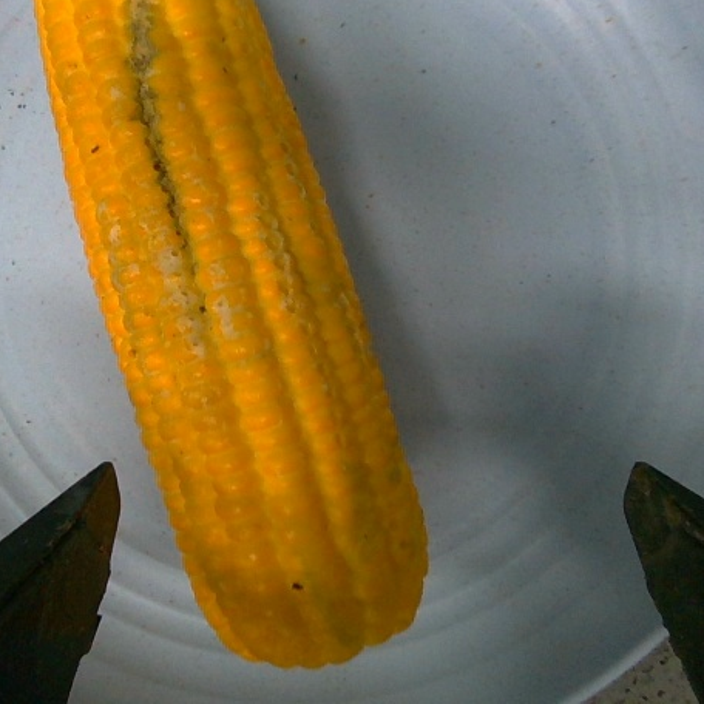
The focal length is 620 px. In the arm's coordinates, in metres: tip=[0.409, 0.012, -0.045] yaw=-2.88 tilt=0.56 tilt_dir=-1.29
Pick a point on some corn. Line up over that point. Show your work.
Corn: at (221, 272)
Where the gripper would land: (357, 478)
Gap right in the picture ~ -0.022 m
Gap up in the picture ~ 0.033 m
Picture right, in the arm's axes = (cos(yaw), sin(yaw)) = (cos(-2.88), sin(-2.88)) = (-0.966, -0.259)
Picture up, in the arm's axes = (-sin(yaw), cos(yaw)) = (0.259, -0.966)
Move = gap right * picture right + gap up * picture up = -0.022 * (-0.966, -0.259) + 0.033 * (0.259, -0.966) = (0.030, -0.026) m
Target = tip + move = (0.409, 0.012) + (0.030, -0.026) = (0.439, -0.014) m
Length of the move = sqrt(0.030**2 + (-0.026)**2) = 0.040 m
Already lined up (within 0.02 m)? 0.040 >= 0.02, so no
